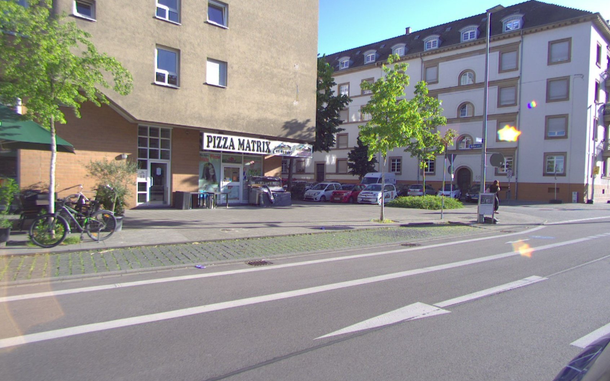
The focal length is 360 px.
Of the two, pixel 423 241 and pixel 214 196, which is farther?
pixel 214 196

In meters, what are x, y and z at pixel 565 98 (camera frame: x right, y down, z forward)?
(22.35, -7.64, 31.71)

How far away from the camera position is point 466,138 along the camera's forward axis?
3708cm

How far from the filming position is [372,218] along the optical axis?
1506 centimetres

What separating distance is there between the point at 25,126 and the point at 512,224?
16.6 meters

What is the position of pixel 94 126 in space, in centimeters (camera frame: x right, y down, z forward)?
(-891, -259, 1471)

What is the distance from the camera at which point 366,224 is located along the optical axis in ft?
43.4

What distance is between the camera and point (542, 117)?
32774 millimetres

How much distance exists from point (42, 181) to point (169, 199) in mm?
5206

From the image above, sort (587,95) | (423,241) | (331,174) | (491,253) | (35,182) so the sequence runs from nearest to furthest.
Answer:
(491,253) < (423,241) < (35,182) < (587,95) < (331,174)

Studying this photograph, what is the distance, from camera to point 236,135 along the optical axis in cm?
1793

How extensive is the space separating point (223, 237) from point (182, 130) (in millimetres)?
9317

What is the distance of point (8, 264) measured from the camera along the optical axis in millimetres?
6461

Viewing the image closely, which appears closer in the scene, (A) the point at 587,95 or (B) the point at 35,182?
(B) the point at 35,182

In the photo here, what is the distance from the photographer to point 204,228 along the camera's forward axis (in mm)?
10783

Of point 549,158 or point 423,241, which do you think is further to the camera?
point 549,158

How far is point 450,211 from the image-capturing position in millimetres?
18872

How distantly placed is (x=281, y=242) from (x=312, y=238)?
3.58 ft

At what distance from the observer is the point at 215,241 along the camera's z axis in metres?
9.46

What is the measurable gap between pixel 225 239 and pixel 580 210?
22898 mm

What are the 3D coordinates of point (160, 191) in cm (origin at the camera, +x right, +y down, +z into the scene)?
(-774, 5, 1880)

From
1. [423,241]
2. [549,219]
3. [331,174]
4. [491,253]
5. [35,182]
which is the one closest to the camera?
[491,253]

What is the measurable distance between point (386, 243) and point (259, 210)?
25.1 ft
